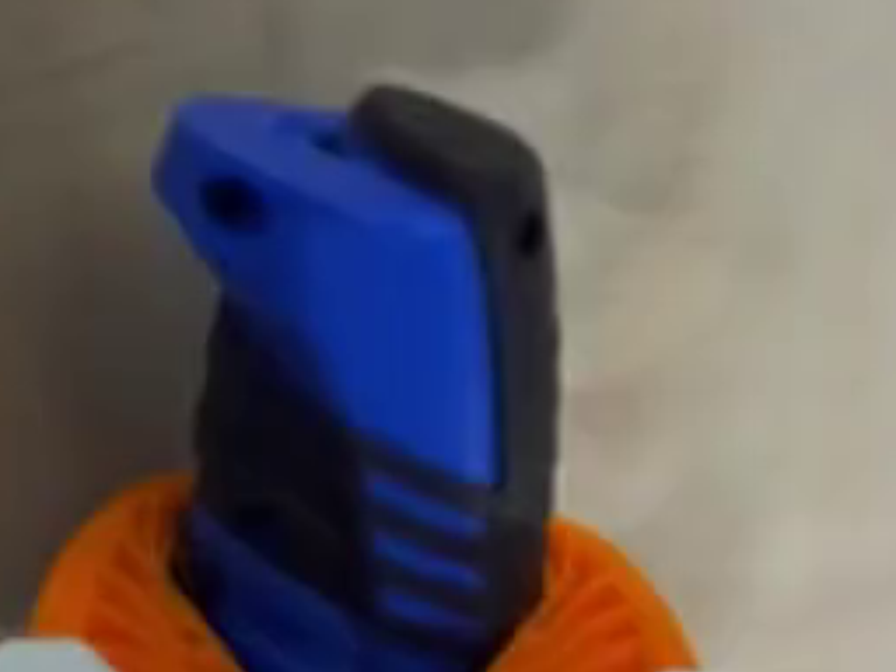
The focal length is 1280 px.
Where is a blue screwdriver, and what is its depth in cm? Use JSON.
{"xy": [355, 425], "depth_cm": 15.2}
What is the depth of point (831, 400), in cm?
24.8
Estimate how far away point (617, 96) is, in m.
0.204
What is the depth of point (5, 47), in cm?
17.0
